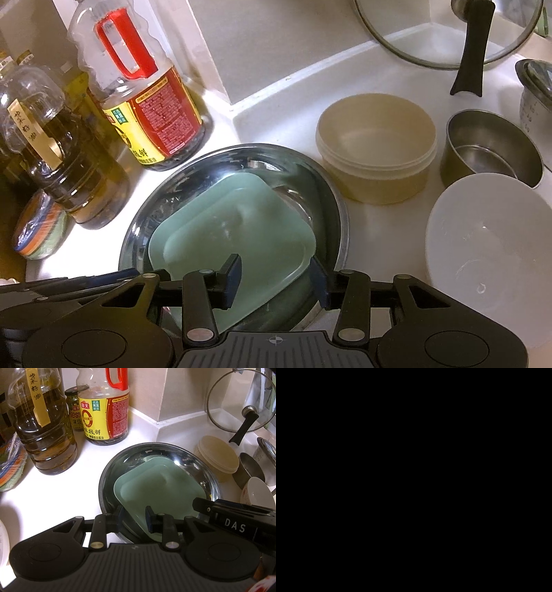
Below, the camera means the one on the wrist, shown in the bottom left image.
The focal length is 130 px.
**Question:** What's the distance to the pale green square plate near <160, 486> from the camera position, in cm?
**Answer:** approximately 22.9 centimeters

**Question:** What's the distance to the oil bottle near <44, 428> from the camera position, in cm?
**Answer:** approximately 15.5 centimeters

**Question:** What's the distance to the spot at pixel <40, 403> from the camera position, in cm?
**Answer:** approximately 12.0 centimeters

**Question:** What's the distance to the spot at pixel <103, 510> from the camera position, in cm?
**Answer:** approximately 16.4 centimeters

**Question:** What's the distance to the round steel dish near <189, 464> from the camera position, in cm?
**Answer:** approximately 24.1 centimeters

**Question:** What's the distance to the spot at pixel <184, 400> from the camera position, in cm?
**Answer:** approximately 26.0 centimeters

